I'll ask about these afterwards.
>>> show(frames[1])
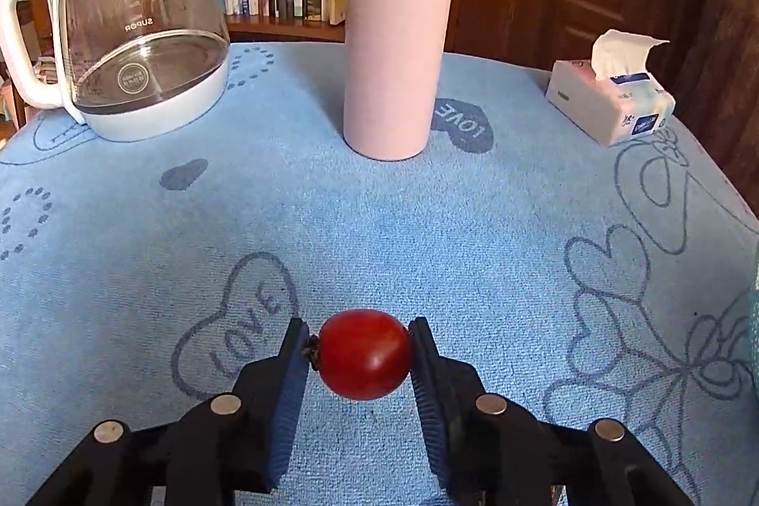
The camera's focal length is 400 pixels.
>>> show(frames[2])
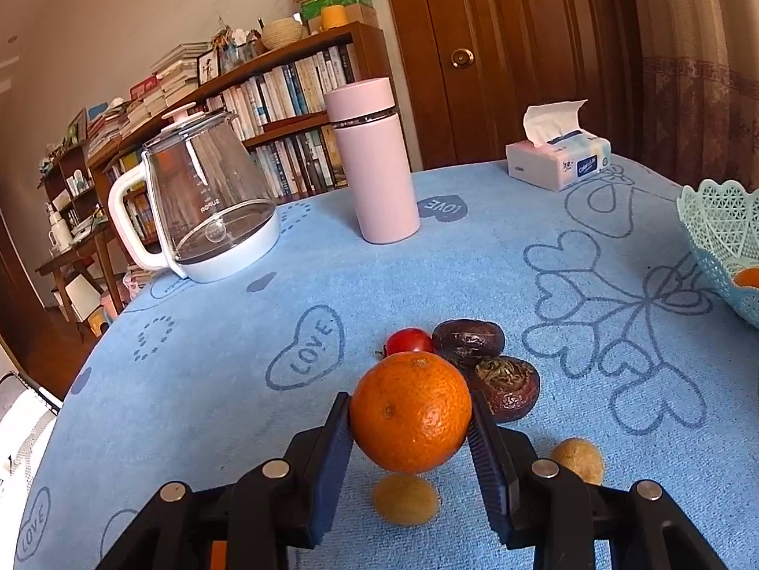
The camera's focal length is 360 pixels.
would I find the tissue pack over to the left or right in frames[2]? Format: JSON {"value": "right"}
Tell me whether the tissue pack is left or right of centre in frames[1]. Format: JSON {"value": "right"}
